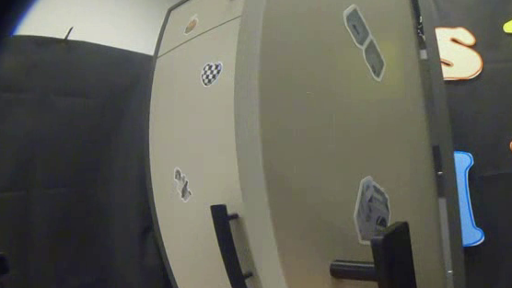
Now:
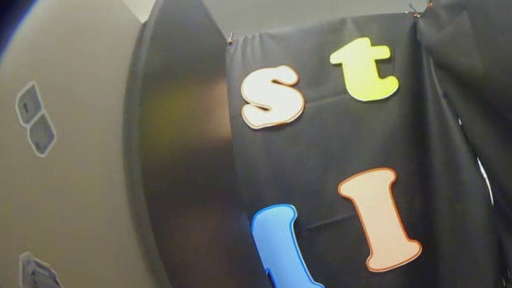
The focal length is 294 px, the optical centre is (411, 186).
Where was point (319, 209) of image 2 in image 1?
[491, 161]
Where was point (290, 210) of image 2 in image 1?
[468, 157]
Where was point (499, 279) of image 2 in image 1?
out of view
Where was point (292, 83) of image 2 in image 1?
[470, 44]
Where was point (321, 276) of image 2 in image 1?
[482, 222]
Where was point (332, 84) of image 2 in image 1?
[507, 50]
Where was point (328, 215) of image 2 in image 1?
[498, 168]
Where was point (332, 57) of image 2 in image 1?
[506, 26]
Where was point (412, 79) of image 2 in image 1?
out of view
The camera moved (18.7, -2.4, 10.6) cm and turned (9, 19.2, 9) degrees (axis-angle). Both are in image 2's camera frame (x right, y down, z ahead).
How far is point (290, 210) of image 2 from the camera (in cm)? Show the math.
In image 1: (468, 157)
Lens distortion: too large to triangulate
Estimated depth ≈ 69.5 cm
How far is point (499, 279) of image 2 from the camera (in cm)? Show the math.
In image 1: out of view, so can't triangulate
Estimated depth ≈ 77.9 cm
